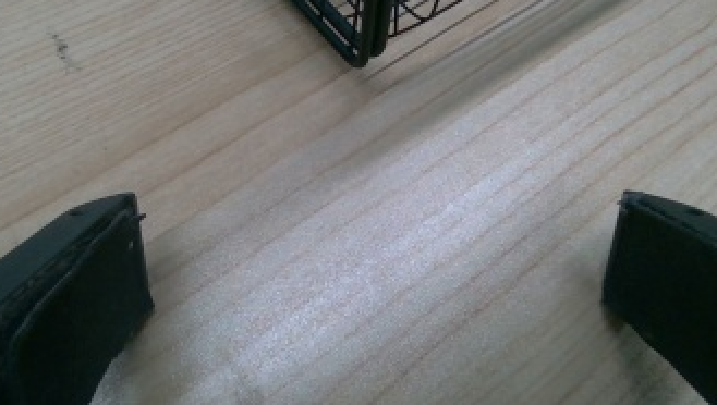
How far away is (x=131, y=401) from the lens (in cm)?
8.7

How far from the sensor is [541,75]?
0.410 feet

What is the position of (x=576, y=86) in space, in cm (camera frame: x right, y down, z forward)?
(5.6, -3.0, 12.4)

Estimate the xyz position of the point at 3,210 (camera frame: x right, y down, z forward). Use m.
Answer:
(-0.080, 0.002, 0.101)

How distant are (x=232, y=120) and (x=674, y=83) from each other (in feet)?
0.372

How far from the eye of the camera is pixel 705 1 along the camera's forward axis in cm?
13.9

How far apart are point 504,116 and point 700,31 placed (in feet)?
0.212

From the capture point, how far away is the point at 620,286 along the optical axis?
0.089m

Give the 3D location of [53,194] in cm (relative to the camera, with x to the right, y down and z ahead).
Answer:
(-7.0, -0.2, 10.3)

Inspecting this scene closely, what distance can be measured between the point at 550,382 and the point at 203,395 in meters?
0.066

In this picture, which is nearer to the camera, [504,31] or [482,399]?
[482,399]

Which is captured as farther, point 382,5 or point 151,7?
point 151,7

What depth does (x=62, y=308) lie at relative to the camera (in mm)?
59

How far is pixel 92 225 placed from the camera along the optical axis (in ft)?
0.221

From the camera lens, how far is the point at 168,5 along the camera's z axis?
0.129 m

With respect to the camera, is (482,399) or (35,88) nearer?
(482,399)

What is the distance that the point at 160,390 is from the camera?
89 millimetres

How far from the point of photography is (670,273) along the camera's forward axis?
0.251 feet

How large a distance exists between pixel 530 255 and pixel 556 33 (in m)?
0.066

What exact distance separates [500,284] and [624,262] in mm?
24
